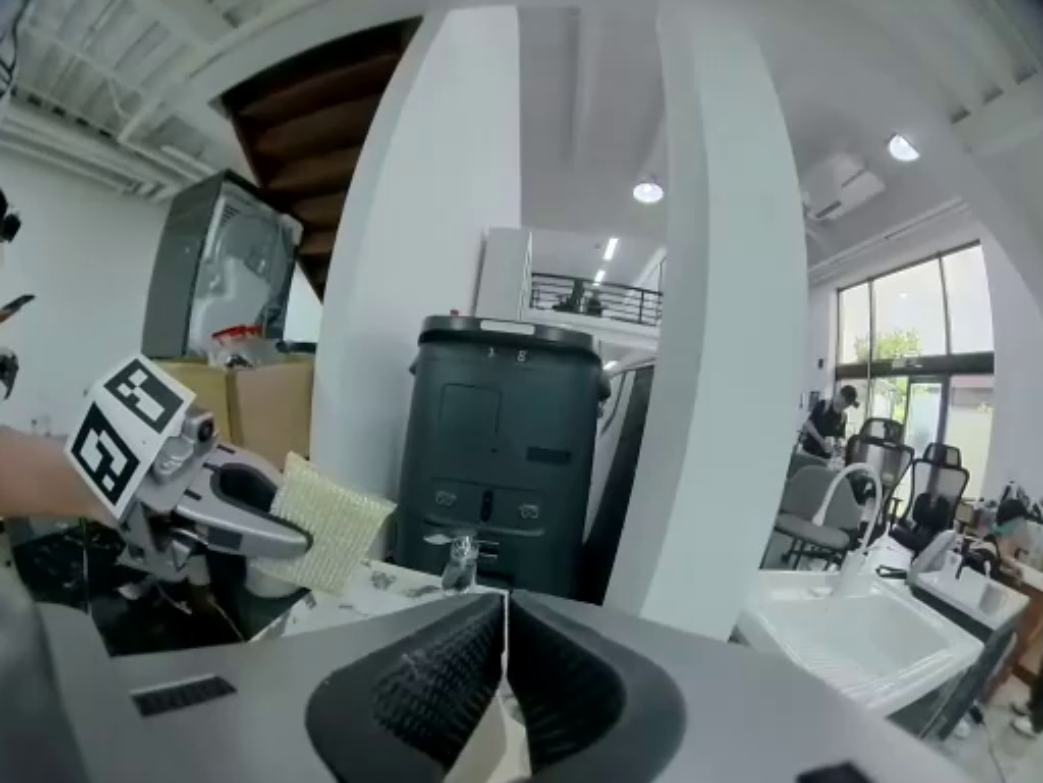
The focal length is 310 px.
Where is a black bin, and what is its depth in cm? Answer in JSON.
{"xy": [506, 451], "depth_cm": 81.4}
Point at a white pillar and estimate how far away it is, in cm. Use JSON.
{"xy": [722, 321], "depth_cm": 41.7}
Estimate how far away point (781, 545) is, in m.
1.417
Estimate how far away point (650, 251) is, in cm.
457.2
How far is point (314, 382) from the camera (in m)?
0.777
